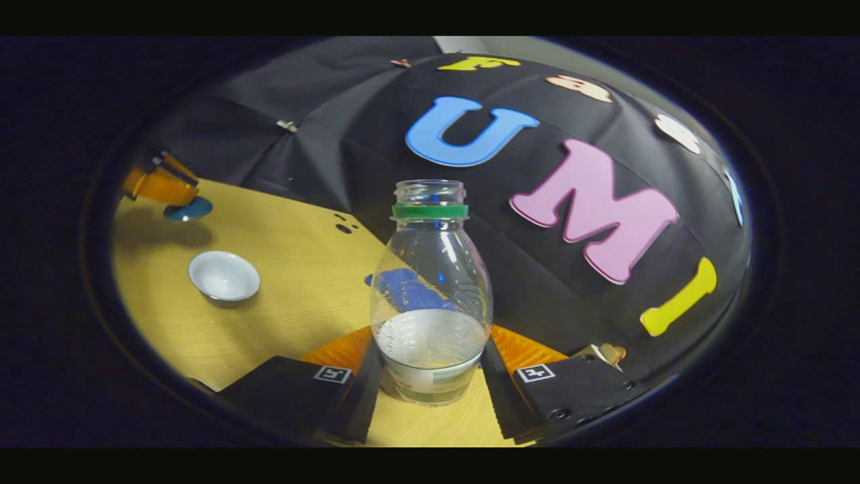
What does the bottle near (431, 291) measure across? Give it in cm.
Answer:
About 5.7 cm
